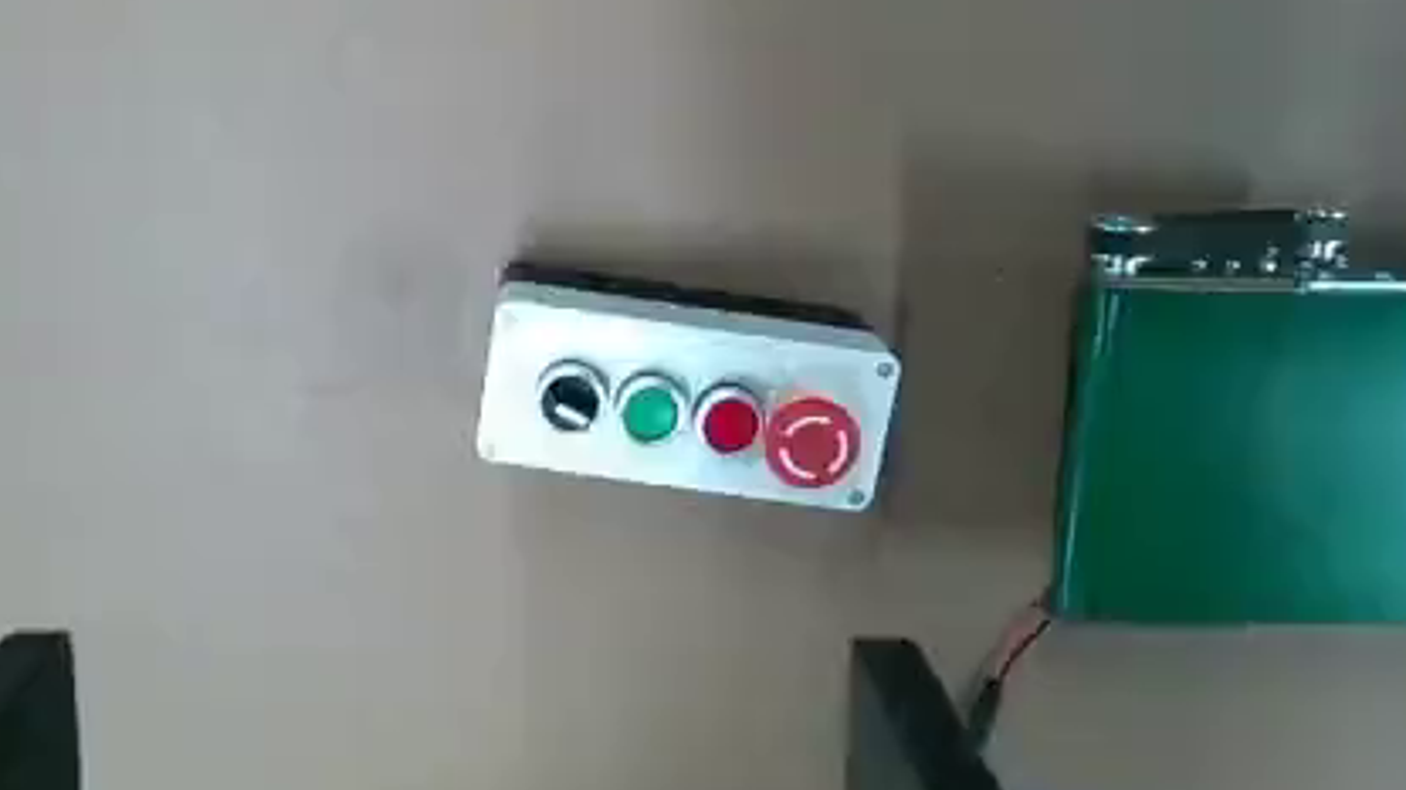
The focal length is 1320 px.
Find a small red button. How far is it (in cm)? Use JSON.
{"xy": [811, 432], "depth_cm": 53.9}
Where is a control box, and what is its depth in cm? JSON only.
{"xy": [621, 381], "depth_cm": 54.9}
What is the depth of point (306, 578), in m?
0.640
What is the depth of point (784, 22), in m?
0.580
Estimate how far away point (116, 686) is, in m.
0.653
